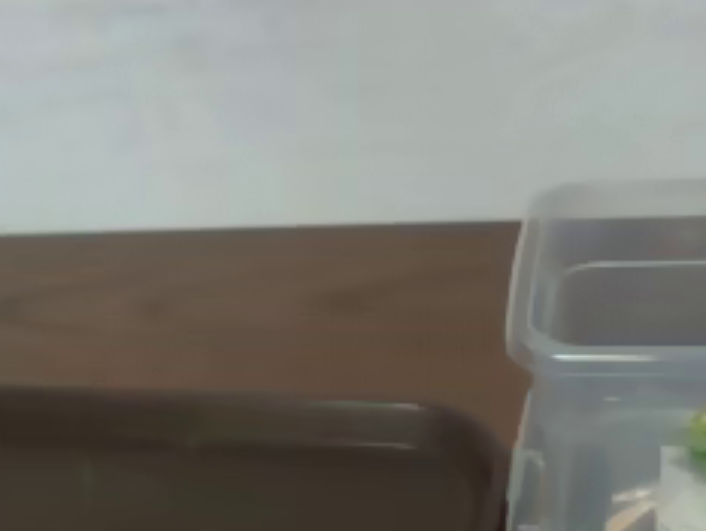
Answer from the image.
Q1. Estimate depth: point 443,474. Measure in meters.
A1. 0.39

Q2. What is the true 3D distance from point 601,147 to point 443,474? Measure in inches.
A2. 11

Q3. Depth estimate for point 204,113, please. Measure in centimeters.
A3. 63

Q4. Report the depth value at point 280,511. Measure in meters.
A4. 0.39

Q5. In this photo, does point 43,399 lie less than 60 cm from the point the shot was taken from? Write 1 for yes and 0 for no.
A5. 1

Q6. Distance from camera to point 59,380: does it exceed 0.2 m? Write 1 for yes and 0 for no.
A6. 1

